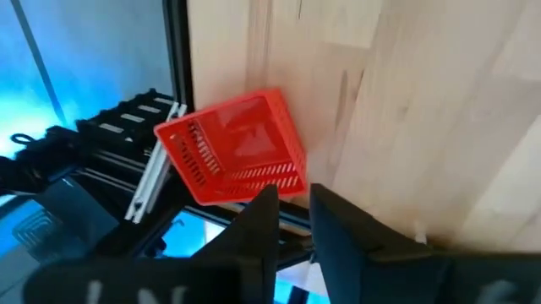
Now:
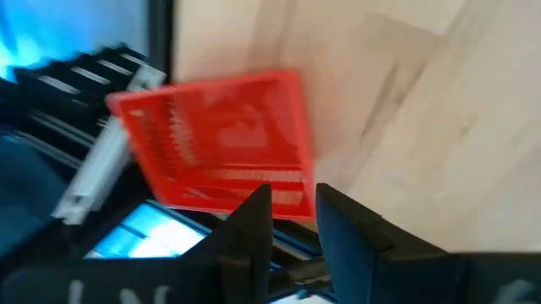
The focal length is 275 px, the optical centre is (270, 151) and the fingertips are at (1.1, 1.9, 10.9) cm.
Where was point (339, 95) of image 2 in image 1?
[312, 100]
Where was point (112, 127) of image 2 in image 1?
[156, 152]
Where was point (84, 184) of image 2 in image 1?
[143, 194]
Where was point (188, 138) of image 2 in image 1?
[210, 150]
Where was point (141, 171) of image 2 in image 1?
[181, 180]
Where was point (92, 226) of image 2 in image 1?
[150, 224]
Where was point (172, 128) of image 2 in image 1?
[197, 145]
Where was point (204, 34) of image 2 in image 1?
[212, 71]
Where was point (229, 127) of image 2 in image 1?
[238, 137]
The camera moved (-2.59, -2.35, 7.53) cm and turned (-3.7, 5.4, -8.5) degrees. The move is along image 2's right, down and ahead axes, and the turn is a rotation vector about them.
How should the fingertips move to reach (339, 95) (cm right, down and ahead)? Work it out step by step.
Same point in image 1: (312, 100)
Lens distortion: small
Corrected for the turn = (312, 100) rotated by (3.7, -5.4, 8.5) degrees = (295, 87)
Disparity in x = 295 - 339 = -44 px
Pixels from centre = 295 - 270 = 25 px
Depth = (focal length * move right - pixels from centre * move ahead) / disparity = (275 * (-2.59) - 25 * 7.53) / (-44) = (-712.25 - 188.25) / (-44) = -900.5 / (-44) = 20.5 cm
Right of the camera = (x - centre x) * depth / focal length = (339 - 270) * 20.5 / 275 = 5.1 cm
Down from the camera = (y - centre y) * depth / focal length = (95 - 151) * 20.5 / 275 = -4.2 cm
From the fingertips = (right, down, depth) - fingertips = (5.1, -4.2, 20.5) - (1.1, 1.9, 10.9) = (4.0, -6.1, 9.6) cm
Between the fingers? no
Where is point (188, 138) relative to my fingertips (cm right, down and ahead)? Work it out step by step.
Same point in image 1: (210, 150)
Lens distortion: small
Corrected for the turn = (210, 150) rotated by (3.7, -5.4, 8.5) degrees = (184, 121)
Disparity in y = 121 - 138 = -17 px
Pixels from centre = 121 - 151 = -30 px
Depth = (focal length * move down - pixels from centre * move ahead) / disparity = (275 * (-2.35) - (-30) * 7.53) / (-17) = (-646.25 - (-225.9)) / (-17) = -420.35 / (-17) = 24.7 cm
Right of the camera = (x - centre x) * depth / focal length = (188 - 270) * 24.7 / 275 = -7.4 cm
Down from the camera = (y - centre y) * depth / focal length = (138 - 151) * 24.7 / 275 = -1.2 cm
From the fingertips = (right, down, depth) - fingertips = (-7.4, -1.2, 24.7) - (1.1, 1.9, 10.9) = (-8.5, -3.1, 13.8) cm
Between the fingers? no
